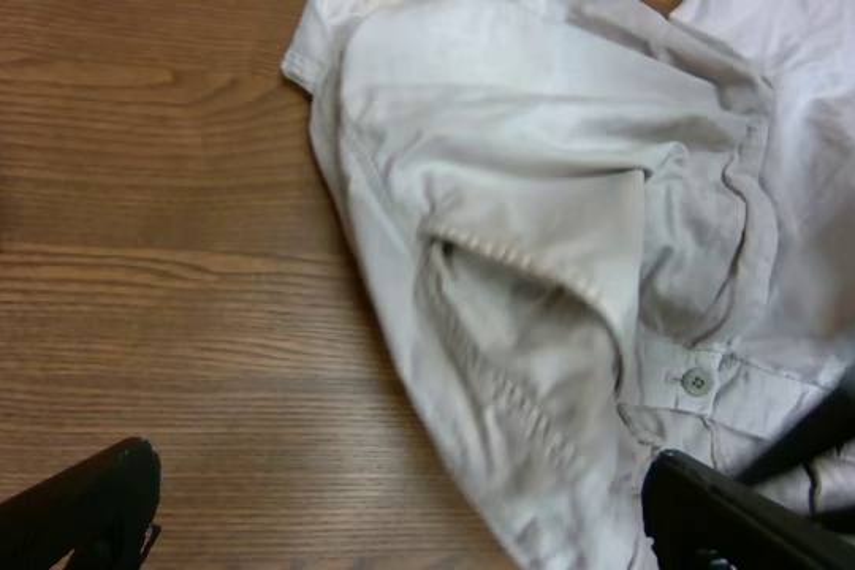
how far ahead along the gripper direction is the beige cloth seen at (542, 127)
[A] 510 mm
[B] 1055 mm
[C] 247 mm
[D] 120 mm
C
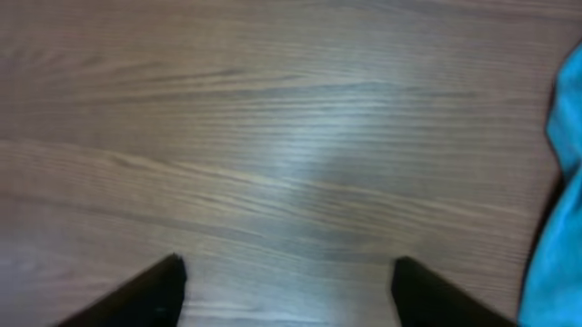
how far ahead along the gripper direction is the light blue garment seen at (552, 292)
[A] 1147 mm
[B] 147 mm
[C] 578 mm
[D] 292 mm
B
